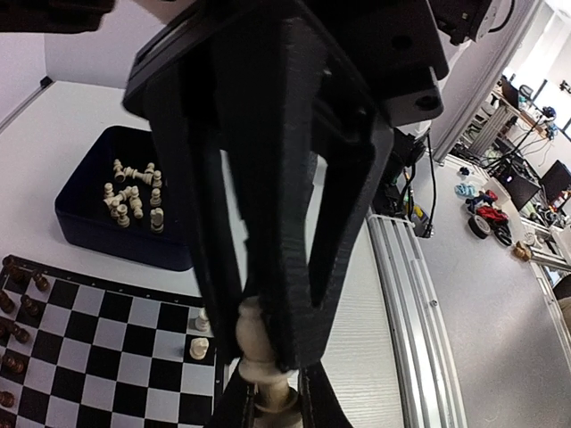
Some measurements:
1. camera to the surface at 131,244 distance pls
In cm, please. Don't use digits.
Thirty-one centimetres
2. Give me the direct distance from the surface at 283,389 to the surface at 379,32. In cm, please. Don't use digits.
Ten centimetres
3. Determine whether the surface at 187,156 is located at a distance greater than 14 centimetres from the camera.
Nope
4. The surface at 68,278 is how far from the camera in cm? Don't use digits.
Twenty-eight centimetres
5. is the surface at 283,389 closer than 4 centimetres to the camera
Nope
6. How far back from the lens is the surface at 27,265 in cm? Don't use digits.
Twenty-seven centimetres
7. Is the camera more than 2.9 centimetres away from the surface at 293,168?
Yep
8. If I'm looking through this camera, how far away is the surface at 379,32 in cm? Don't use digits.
Seven centimetres
